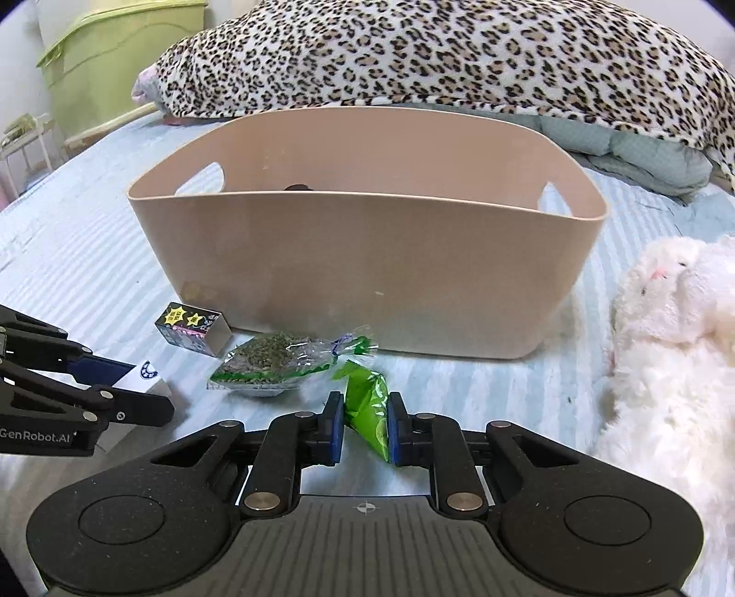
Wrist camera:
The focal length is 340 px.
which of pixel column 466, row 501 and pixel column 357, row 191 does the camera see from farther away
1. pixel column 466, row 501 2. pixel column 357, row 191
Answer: 2.
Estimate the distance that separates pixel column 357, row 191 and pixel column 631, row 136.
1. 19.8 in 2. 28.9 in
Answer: 1.
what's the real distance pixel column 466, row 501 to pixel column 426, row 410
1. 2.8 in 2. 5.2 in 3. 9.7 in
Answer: 2.
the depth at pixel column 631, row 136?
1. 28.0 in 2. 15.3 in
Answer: 2.
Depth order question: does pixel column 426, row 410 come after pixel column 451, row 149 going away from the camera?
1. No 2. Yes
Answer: 1.
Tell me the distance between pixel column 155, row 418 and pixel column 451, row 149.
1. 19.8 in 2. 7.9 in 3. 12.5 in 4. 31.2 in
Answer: 3.
